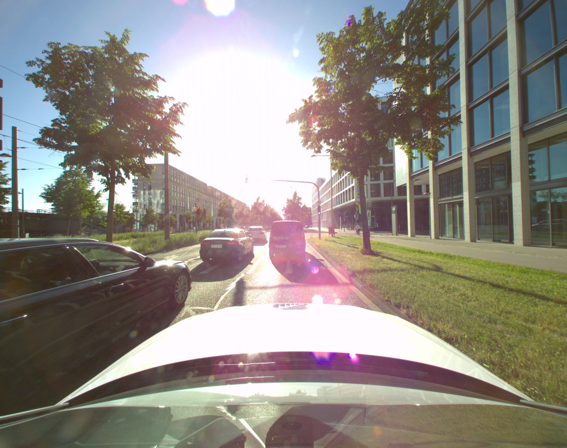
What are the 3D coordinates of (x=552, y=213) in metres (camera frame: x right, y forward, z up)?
(16.60, 13.28, 0.58)

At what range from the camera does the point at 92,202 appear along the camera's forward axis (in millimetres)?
19777

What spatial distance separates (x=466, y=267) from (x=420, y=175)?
19867 millimetres

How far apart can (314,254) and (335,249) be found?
139 cm

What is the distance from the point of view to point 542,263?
804 centimetres

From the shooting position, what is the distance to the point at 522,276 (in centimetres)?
556

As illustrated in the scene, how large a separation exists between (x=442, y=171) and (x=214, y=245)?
77.4 feet

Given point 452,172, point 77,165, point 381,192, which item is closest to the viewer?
point 77,165

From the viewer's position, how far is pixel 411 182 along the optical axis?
989 inches

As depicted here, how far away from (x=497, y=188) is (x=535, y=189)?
10.6 feet

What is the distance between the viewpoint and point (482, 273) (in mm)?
5878

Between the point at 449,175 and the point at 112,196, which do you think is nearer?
the point at 112,196

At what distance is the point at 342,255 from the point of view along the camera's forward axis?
923 centimetres

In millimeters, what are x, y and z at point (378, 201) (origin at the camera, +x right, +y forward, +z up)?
(21022, 49092, 4954)

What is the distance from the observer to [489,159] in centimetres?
1761

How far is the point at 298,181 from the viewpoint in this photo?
20156 millimetres

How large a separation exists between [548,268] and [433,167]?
16.8m

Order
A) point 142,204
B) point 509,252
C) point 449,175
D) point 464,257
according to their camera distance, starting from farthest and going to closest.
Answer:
point 142,204
point 449,175
point 509,252
point 464,257

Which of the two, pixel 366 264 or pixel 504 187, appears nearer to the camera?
pixel 366 264

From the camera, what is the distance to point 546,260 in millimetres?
8486

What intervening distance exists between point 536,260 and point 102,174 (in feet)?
63.9

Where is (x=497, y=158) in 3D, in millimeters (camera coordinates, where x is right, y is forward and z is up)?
(17214, 17429, 5246)
